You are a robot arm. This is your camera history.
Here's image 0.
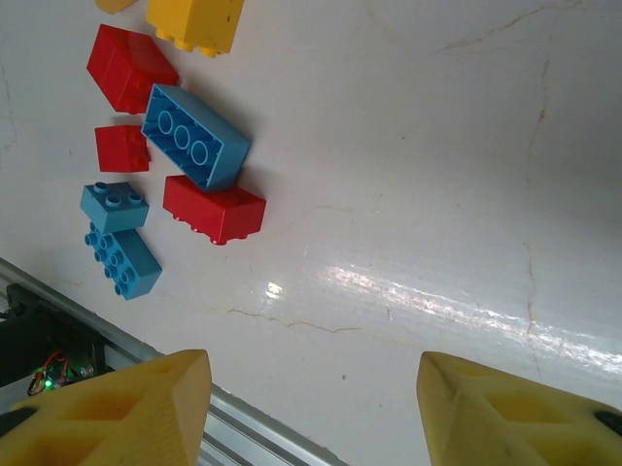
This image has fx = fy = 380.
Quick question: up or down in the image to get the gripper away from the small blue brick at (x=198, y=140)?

down

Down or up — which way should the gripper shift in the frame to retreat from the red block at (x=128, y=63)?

down

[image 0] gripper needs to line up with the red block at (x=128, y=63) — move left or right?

left

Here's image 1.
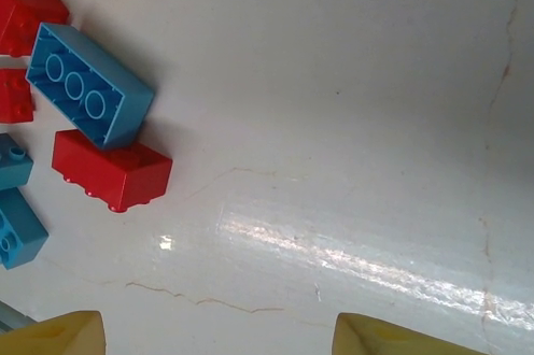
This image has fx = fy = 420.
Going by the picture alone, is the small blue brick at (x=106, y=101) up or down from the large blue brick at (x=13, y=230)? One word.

up

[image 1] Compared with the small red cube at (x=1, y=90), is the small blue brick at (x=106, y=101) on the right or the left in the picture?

right

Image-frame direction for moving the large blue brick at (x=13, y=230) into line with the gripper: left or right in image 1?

right

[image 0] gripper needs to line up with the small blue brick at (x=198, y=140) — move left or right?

left

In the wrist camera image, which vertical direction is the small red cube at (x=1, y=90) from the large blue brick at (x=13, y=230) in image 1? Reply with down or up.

up

